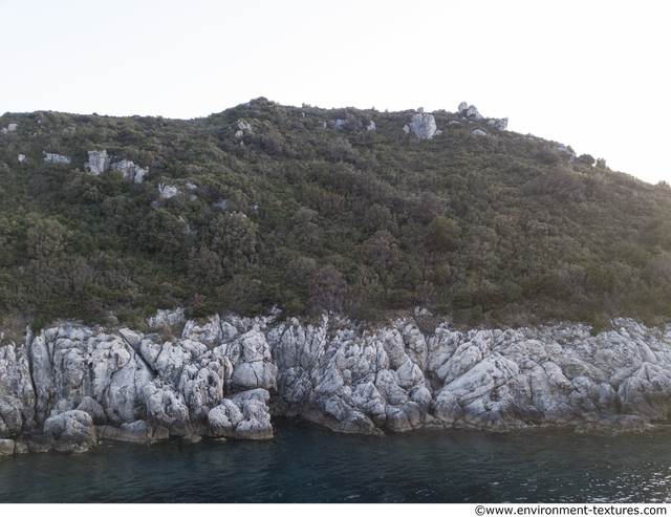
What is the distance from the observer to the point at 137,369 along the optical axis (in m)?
26.1

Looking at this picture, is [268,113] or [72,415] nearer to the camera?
[72,415]

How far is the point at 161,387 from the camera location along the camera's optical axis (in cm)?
2542

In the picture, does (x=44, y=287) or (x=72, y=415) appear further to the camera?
(x=44, y=287)

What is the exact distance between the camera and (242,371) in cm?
2812

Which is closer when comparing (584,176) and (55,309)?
(55,309)

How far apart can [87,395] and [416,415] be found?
22.0m

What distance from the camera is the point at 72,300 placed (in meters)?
28.9

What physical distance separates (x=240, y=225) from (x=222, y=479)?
2568 centimetres

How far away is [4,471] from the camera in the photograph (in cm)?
1898

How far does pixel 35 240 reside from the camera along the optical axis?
32.4 meters

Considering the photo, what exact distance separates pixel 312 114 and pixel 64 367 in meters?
62.4

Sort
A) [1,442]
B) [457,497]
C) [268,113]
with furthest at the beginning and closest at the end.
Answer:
[268,113], [1,442], [457,497]

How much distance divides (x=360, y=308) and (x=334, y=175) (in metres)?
24.0

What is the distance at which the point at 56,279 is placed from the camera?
29.9 metres

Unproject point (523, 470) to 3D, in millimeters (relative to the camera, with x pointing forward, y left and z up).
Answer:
(19156, -9470, -10657)

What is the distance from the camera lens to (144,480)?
18234mm

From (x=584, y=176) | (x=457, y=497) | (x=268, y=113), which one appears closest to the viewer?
(x=457, y=497)

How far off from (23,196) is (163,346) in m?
27.0

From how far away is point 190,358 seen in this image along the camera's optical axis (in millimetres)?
27656

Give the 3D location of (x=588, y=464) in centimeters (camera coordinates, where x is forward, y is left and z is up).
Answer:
(1962, -1305, -1059)

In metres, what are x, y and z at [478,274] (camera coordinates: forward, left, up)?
(36.25, -13.63, -1.50)

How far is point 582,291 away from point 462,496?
2383 centimetres
